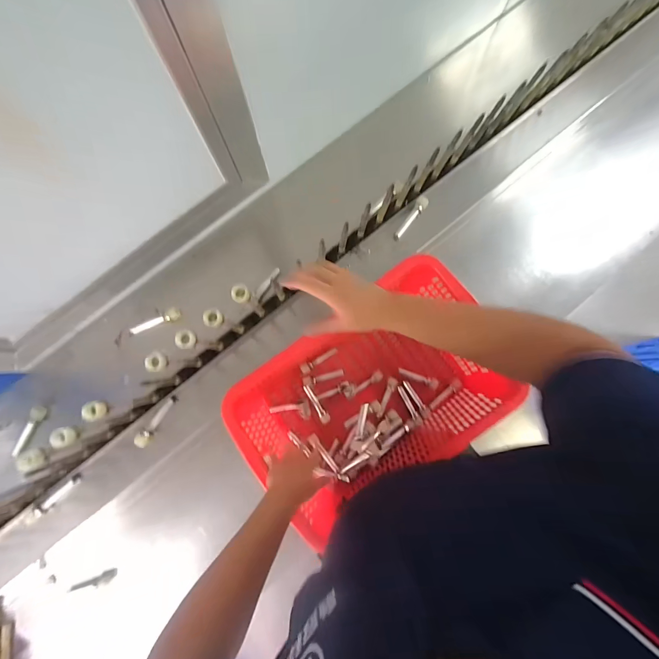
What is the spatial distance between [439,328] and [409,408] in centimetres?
36.3

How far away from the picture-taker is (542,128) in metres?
0.738

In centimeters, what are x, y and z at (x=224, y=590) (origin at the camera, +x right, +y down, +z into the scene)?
(-13.5, 33.7, 42.3)

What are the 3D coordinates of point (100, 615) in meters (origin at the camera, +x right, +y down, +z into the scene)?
(-0.494, 0.617, 0.709)

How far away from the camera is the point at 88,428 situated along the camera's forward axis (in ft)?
1.849

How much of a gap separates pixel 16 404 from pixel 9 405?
0.017 m

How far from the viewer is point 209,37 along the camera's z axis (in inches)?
14.05

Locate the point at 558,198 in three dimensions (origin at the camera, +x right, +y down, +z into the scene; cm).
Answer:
(60.1, -34.2, 86.2)

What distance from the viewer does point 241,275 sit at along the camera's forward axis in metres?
0.798

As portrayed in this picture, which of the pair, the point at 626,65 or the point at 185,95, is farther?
the point at 626,65

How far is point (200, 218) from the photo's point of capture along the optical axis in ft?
2.037

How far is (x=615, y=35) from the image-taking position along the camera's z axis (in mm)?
669

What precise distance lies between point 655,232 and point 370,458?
887 mm

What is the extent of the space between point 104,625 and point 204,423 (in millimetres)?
463

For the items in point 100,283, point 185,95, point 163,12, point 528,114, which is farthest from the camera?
point 528,114

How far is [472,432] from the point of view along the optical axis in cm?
60.8

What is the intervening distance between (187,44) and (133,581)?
0.988m

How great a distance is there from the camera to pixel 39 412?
0.603 meters

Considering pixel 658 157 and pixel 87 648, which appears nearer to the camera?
pixel 87 648

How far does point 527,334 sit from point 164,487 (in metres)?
0.759

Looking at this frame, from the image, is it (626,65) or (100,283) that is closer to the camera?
(100,283)

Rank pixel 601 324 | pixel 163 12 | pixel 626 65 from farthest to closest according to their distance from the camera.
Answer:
pixel 601 324 → pixel 626 65 → pixel 163 12

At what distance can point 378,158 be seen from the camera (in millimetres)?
749
